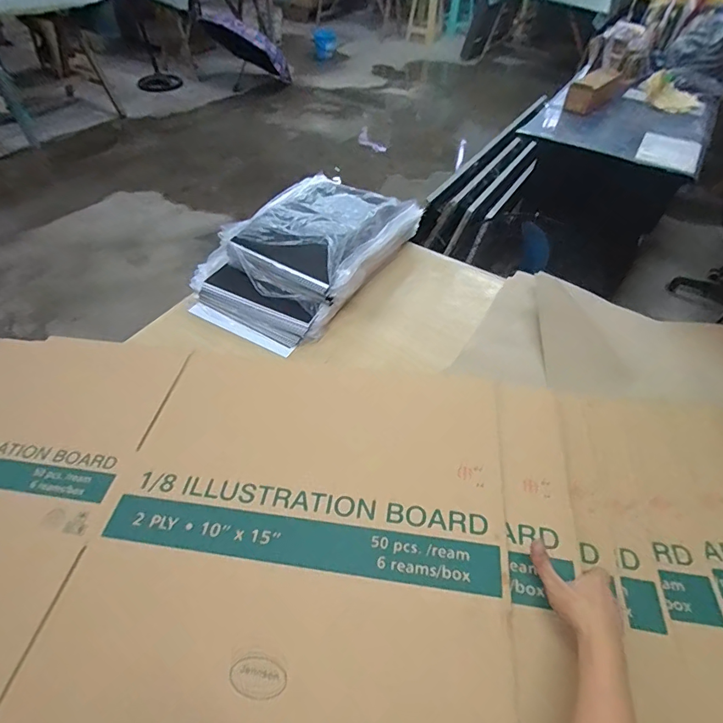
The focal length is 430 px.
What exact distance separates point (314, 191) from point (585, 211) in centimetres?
172.1

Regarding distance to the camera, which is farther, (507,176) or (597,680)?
(507,176)

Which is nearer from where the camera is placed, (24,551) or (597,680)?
(597,680)

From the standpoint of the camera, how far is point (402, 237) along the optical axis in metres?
1.087

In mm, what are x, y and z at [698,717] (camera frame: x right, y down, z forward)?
(380, 402, 490)

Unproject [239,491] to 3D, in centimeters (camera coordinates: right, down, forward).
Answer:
(-16.8, 18.0, 60.1)

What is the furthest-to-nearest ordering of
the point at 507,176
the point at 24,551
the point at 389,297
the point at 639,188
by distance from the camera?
the point at 507,176, the point at 639,188, the point at 389,297, the point at 24,551

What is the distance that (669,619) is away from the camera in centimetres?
54.6

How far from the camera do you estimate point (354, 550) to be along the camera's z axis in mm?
547

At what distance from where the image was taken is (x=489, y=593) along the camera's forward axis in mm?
510

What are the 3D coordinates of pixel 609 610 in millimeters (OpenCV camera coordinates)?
(247, 249, 434)

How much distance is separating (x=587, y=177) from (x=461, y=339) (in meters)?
1.817

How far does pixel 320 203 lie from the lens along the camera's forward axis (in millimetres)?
1133

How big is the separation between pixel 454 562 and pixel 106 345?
78.6cm

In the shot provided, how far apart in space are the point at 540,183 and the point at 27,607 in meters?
2.613

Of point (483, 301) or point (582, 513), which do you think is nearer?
point (582, 513)

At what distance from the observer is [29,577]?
21.82 inches

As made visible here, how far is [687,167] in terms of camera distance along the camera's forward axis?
1940 millimetres

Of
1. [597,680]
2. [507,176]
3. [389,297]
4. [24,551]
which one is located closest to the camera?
[597,680]

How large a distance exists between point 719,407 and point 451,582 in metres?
0.534

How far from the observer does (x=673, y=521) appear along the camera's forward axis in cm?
62.7

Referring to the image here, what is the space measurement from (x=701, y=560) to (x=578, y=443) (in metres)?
0.210

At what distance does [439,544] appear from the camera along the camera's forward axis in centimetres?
54.8
